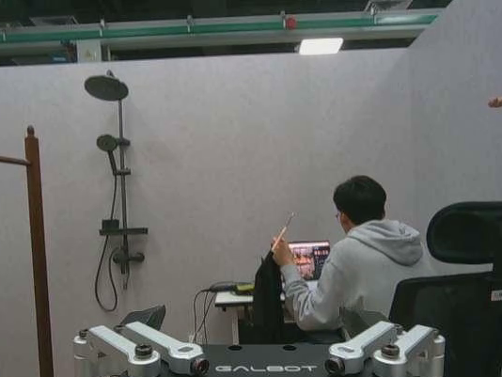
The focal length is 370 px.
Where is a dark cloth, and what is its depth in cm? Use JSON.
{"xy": [268, 307], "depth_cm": 137.5}
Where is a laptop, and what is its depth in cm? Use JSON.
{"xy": [311, 254], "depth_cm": 211.9}
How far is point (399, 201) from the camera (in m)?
2.30
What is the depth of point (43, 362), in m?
1.44
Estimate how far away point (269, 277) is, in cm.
139.5
